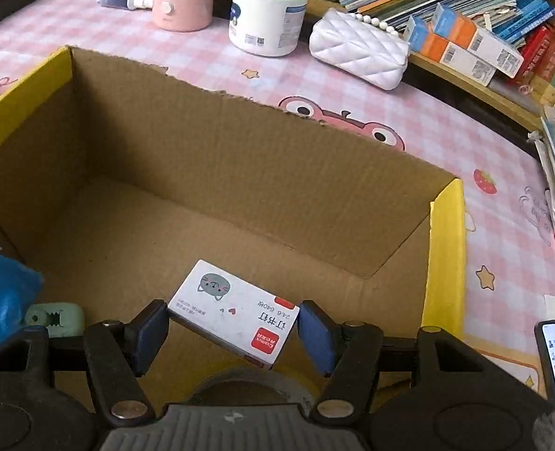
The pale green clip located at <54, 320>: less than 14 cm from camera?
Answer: No.
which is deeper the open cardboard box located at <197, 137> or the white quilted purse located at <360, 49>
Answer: The white quilted purse.
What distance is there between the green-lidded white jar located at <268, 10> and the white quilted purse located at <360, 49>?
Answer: 12.0 cm.
